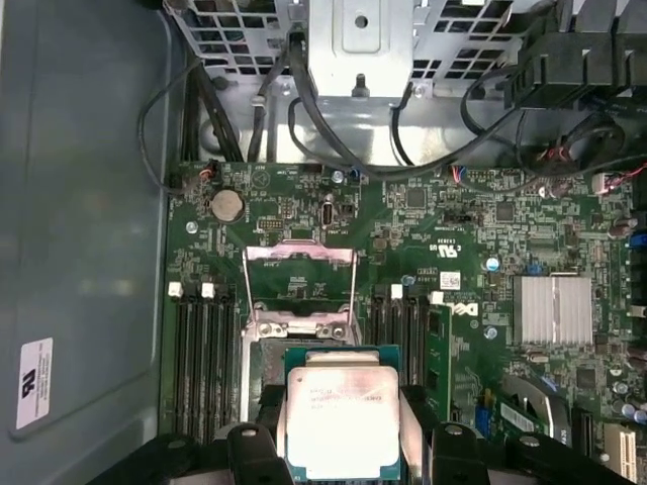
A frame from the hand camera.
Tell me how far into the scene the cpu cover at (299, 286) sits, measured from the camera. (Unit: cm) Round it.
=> 26 cm.
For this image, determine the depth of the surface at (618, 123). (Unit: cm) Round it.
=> 25 cm.
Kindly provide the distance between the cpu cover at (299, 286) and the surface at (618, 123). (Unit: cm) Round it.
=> 22 cm.
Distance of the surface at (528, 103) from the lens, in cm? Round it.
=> 21 cm.
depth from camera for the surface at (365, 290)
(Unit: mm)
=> 258 mm.
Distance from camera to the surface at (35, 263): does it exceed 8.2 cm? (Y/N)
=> Y.
